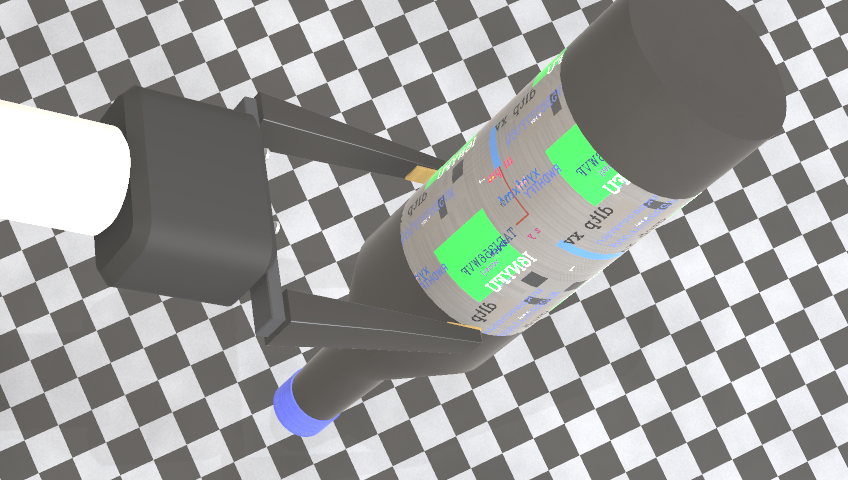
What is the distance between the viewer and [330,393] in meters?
0.73

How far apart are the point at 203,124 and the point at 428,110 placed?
25.0 cm

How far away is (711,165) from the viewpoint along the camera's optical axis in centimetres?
56.0

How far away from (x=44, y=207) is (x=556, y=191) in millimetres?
187

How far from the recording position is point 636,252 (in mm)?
815

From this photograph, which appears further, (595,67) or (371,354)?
(371,354)

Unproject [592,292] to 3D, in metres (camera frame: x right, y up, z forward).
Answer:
(0.088, -0.027, 0.809)

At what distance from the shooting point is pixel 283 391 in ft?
2.47

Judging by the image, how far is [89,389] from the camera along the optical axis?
2.546 feet

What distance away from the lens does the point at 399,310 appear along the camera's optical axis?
64.9 centimetres

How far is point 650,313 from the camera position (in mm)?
809

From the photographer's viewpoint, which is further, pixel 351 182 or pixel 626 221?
pixel 351 182

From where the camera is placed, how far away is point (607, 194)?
57.2 centimetres

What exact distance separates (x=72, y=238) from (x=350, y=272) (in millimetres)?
143

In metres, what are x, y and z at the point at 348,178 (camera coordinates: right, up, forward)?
(-0.040, 0.032, 0.808)

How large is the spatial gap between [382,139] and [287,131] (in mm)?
48

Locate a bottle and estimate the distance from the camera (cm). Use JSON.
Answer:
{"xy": [555, 189], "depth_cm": 58.0}

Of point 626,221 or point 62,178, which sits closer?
point 62,178
